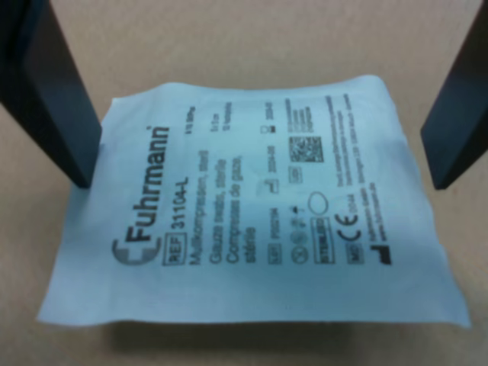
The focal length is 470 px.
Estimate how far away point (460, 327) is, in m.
0.12
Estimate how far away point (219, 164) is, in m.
0.11
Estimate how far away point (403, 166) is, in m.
0.11
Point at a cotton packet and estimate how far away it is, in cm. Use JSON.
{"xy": [252, 221], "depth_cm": 10.2}
